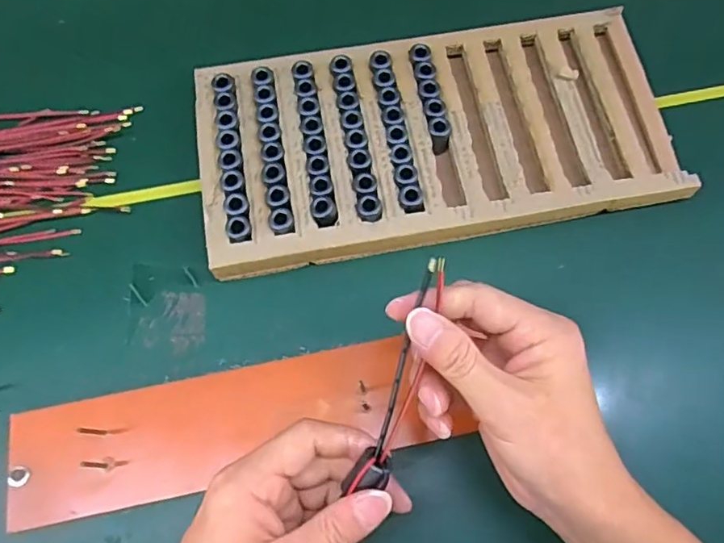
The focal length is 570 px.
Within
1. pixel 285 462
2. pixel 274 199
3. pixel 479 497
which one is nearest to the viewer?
pixel 285 462

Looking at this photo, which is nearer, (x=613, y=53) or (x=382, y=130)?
(x=382, y=130)

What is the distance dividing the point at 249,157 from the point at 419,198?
131 mm

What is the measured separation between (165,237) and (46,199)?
0.335 ft

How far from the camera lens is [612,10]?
1.536ft

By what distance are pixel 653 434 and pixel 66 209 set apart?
452 millimetres

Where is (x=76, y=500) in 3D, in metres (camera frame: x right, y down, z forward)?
(-0.176, 0.141, 0.359)

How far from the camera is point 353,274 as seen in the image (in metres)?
0.422

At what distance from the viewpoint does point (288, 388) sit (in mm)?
382

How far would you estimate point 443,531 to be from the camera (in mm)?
358

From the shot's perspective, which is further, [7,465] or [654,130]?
[654,130]

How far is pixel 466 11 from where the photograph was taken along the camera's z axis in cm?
63.0

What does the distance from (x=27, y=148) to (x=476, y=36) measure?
1.223 ft

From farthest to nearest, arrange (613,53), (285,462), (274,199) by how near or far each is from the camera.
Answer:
(613,53) > (274,199) > (285,462)

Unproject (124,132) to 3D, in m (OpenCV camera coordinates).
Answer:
(-0.192, -0.112, 0.462)

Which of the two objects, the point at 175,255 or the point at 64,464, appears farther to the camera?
the point at 175,255

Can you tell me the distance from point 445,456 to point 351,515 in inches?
3.86

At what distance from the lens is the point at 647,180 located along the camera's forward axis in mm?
409

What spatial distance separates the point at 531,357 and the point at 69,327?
12.64 inches

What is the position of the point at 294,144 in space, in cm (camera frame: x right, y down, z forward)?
(-5.0, -9.4, 42.1)

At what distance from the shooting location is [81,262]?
42.6cm

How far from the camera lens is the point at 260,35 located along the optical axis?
0.608 m

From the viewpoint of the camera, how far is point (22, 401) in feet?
1.304
